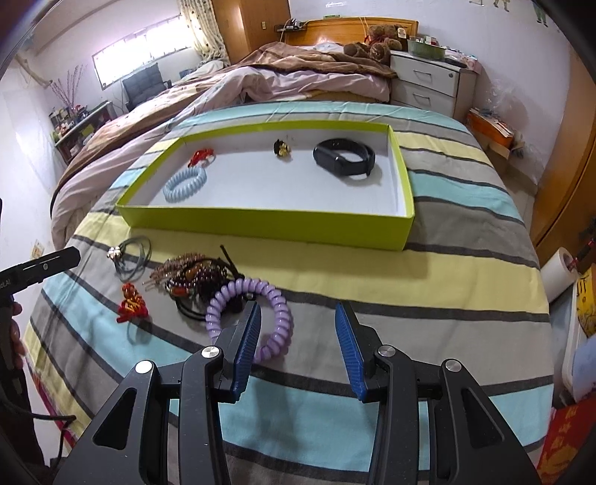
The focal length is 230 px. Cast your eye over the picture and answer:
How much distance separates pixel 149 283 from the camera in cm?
16.4

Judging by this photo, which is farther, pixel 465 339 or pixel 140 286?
pixel 140 286

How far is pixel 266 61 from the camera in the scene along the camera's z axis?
55.49 inches

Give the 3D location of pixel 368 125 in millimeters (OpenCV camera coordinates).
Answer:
(81, -139, 219)

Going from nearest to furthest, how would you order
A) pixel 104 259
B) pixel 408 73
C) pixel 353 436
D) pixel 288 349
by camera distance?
pixel 353 436 < pixel 288 349 < pixel 104 259 < pixel 408 73

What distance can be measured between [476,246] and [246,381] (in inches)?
7.30

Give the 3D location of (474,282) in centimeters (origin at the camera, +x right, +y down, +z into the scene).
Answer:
(12.8, 2.3, 12.7)

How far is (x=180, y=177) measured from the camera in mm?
244

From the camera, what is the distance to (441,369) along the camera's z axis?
0.210 feet

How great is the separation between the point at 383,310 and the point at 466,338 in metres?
0.061

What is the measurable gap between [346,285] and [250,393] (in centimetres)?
8.9

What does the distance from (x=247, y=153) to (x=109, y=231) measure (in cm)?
20.2

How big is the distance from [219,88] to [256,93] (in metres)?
0.175

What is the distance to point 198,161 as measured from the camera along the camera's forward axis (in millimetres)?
270

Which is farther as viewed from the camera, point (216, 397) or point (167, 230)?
point (167, 230)

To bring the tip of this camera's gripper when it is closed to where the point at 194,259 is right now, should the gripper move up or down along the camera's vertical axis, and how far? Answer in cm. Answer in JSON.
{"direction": "up", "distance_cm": 3.0}

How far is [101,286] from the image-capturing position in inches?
6.63

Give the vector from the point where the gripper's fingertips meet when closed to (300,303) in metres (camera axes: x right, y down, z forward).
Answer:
(0.002, -0.003, 0.011)

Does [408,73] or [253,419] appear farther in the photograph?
[408,73]

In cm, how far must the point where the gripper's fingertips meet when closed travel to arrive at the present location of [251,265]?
5.3

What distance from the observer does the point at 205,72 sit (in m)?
1.804

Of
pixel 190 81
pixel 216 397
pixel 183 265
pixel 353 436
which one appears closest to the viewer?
pixel 216 397

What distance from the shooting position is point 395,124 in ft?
0.911

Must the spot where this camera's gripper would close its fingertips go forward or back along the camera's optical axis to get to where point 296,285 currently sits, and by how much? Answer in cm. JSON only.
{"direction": "forward", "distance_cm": 2.0}

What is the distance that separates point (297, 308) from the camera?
139 mm

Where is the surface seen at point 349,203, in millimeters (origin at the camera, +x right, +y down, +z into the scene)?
(44, -39, 186)
